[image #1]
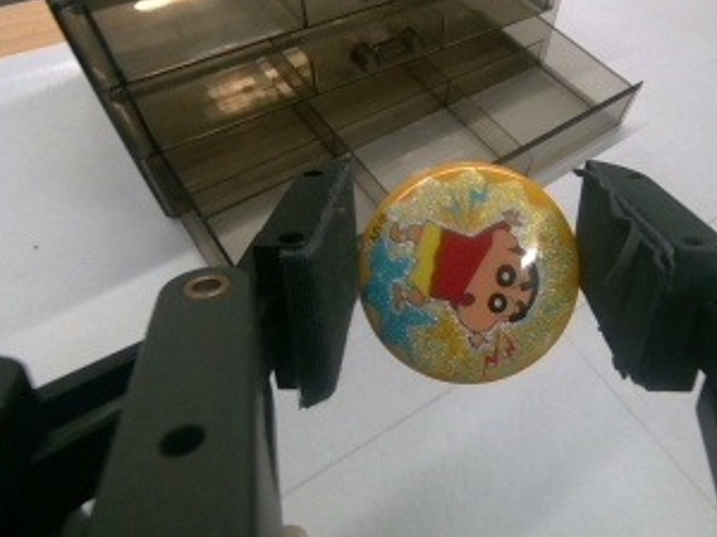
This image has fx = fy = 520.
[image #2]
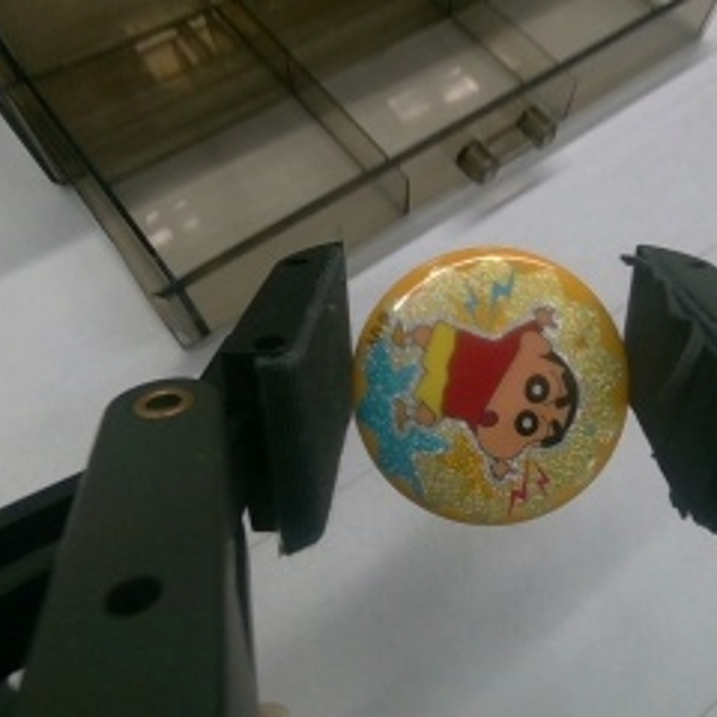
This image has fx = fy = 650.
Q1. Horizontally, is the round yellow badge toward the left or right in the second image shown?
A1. right

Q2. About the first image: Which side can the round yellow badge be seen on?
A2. right

